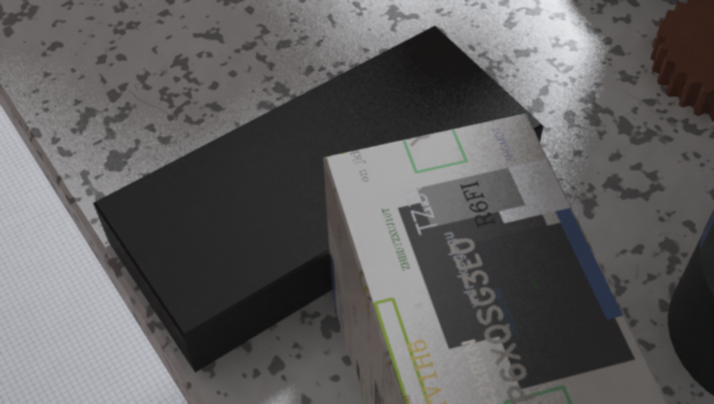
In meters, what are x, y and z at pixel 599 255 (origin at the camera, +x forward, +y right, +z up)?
(0.338, 0.084, -0.019)

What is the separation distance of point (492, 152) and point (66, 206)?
0.610 feet

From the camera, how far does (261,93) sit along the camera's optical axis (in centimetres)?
38.4

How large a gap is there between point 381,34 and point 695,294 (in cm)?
17.2

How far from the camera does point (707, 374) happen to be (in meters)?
0.30

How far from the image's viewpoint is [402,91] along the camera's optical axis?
0.35 meters

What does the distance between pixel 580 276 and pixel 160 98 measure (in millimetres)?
203

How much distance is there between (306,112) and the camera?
34.5cm

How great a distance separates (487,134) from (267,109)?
13.2cm

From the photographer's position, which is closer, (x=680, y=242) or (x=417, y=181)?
(x=417, y=181)

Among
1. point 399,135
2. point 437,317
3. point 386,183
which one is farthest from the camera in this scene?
point 399,135

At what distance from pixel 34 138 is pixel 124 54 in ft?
0.17

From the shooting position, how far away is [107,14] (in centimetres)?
41.2

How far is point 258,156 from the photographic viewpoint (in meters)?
0.33

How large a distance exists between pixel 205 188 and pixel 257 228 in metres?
0.03

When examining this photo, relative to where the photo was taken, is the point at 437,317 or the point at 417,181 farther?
the point at 417,181

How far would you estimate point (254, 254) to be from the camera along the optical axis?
0.31m

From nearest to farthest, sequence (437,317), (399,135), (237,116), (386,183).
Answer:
(437,317) < (386,183) < (399,135) < (237,116)

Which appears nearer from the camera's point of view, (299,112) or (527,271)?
(527,271)

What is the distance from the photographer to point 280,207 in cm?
32.1

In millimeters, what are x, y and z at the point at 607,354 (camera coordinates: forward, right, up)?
(229, 59, -36)

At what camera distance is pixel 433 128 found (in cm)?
34.0

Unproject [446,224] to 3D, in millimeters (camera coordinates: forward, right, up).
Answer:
(252, 23, -6)
